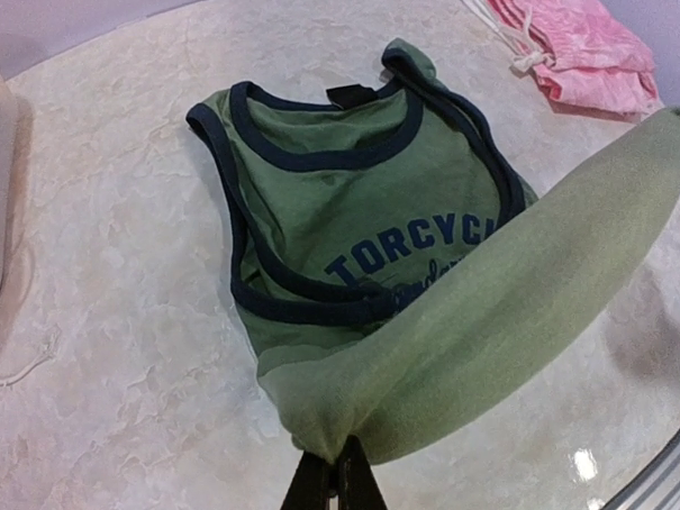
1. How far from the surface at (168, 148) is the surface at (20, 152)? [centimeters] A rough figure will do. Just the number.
19
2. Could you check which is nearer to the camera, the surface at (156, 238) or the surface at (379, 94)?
surface at (156, 238)
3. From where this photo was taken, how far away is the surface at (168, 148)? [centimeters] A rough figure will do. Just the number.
32
